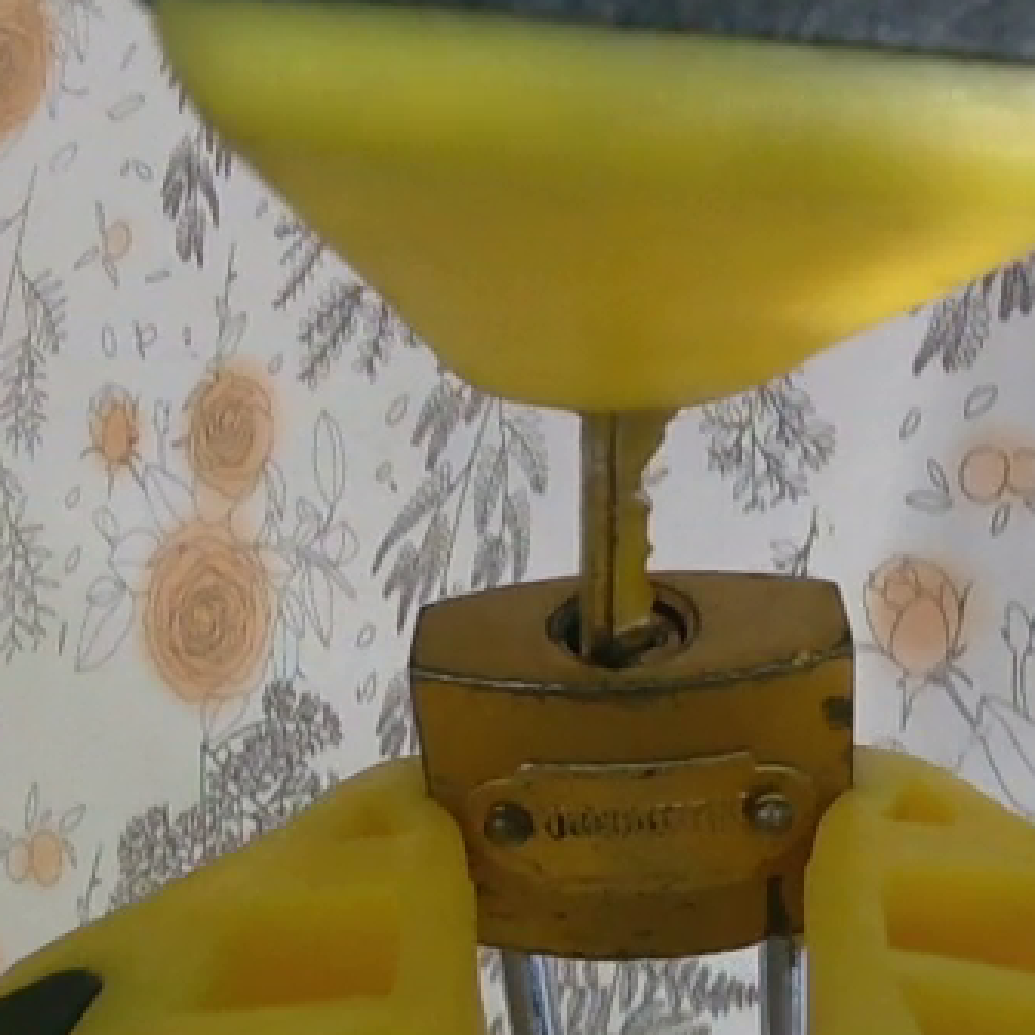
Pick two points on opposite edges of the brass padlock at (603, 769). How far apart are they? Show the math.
Physical size ~ 2.8 cm
Endpoints: (429, 781), (850, 754)
Size in the image = sqrt((850 - 429)**2 + (781 - 754)**2) = 422 px
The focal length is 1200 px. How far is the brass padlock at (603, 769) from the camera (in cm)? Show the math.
Depth = focal length * physical size / size in the image = 1200 * 2.8 / 422 = 8.0 cm
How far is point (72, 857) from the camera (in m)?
0.284
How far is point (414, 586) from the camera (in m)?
0.247
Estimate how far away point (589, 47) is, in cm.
3.7
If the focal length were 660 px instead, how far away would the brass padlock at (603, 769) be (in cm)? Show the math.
Depth = focal length * physical size / size in the image = 660 * 2.8 / 422 = 4.4 cm
